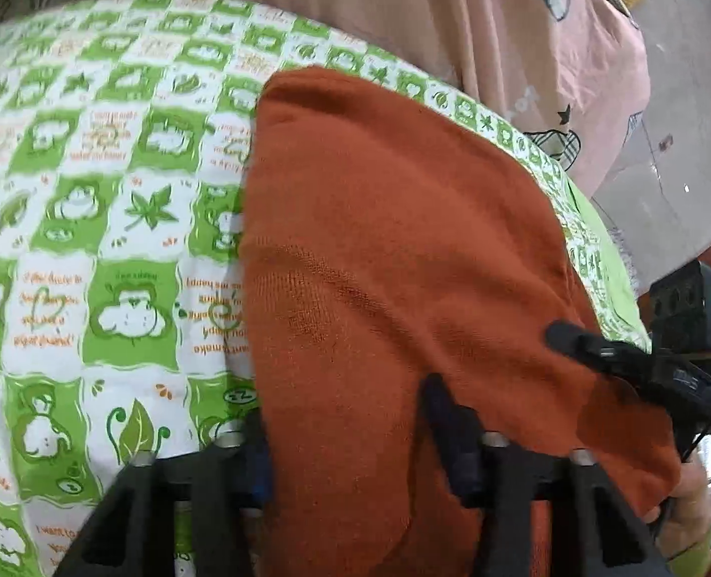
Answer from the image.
**Point to the rust-orange knitted garment.**
(394,264)

